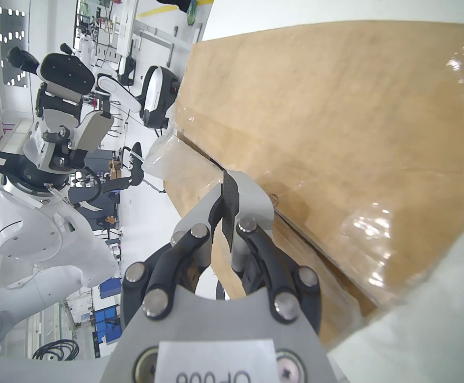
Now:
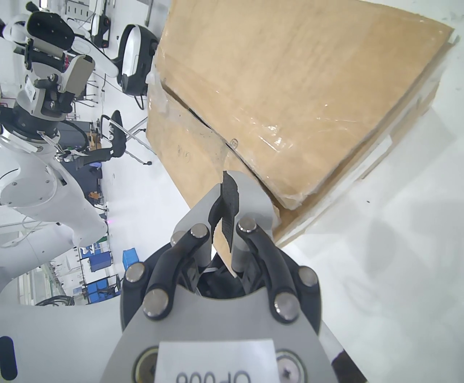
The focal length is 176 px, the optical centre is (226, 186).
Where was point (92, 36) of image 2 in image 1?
[119, 75]
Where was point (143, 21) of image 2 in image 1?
[165, 62]
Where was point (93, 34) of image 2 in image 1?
[120, 73]
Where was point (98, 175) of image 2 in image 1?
[116, 200]
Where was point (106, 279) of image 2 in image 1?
[115, 307]
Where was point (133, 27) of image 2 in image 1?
[156, 68]
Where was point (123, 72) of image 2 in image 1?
[145, 108]
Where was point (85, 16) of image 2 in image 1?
[113, 58]
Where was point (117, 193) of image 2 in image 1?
[132, 219]
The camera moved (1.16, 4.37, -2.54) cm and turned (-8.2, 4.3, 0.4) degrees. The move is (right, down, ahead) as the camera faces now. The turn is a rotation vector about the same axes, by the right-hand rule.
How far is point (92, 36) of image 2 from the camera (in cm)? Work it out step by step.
In image 1: (119, 75)
Lens distortion: too large to triangulate
Depth by eye ~ 292.2 cm
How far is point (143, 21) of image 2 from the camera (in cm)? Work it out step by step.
In image 1: (165, 62)
Lens distortion: too large to triangulate
Depth by eye ~ 199.8 cm
